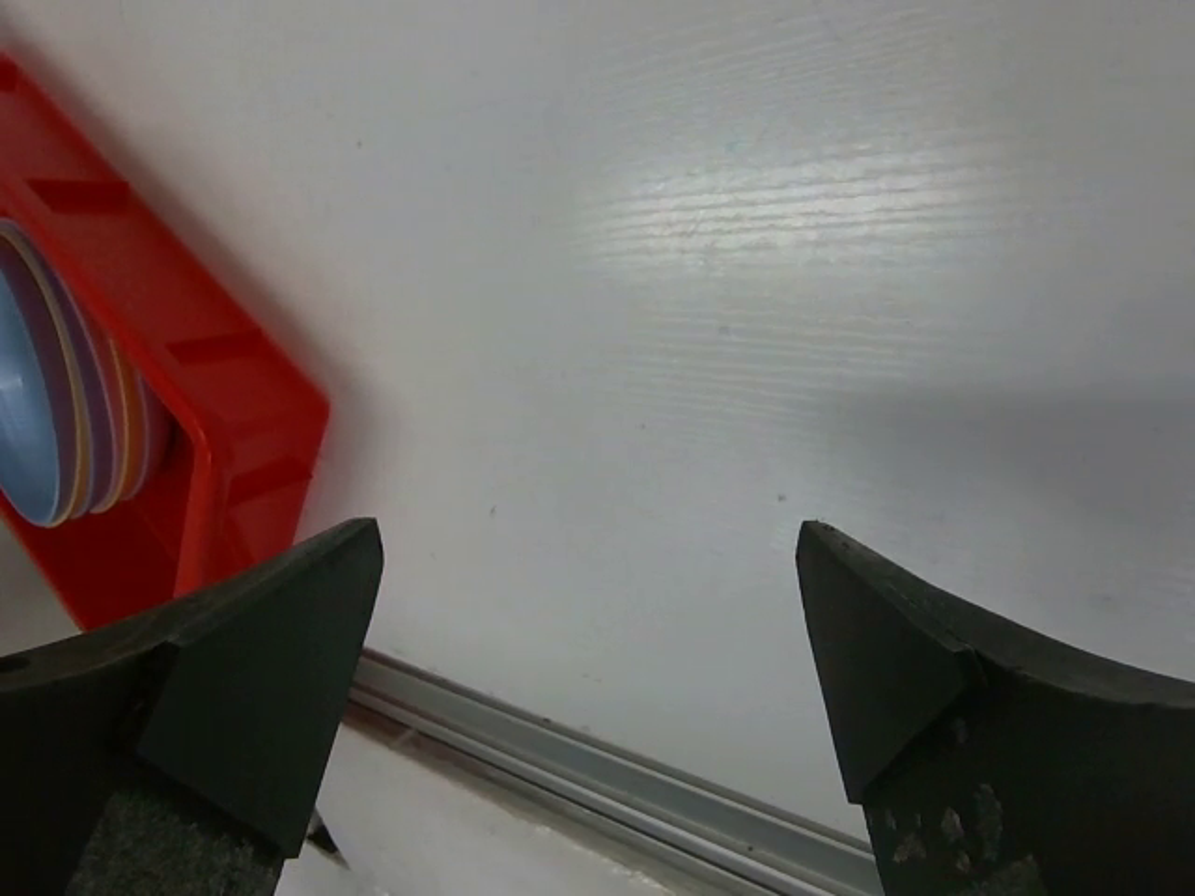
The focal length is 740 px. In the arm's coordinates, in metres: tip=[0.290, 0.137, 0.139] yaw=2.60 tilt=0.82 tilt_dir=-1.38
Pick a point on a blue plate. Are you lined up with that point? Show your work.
Blue plate: pixel (40, 439)
Going straight down, the gripper lands at: (812, 414)
Offset right in the picture ~ -0.434 m
Offset up in the picture ~ -0.060 m
Picture right, in the arm's axes = (cos(yaw), sin(yaw)) = (cos(2.60), sin(2.60)) = (-0.857, 0.516)
Picture up, in the arm's axes = (-sin(yaw), cos(yaw)) = (-0.516, -0.857)
Move = offset right * picture right + offset up * picture up = -0.434 * (-0.857, 0.516) + (-0.060) * (-0.516, -0.857) = (0.403, -0.173) m
Target = tip + move = (0.290, 0.137) + (0.403, -0.173) = (0.693, -0.036) m
Length of the move = sqrt(0.403**2 + (-0.173)**2) = 0.439 m
Lined up (within 0.02 m)? 0.439 >= 0.02, so no
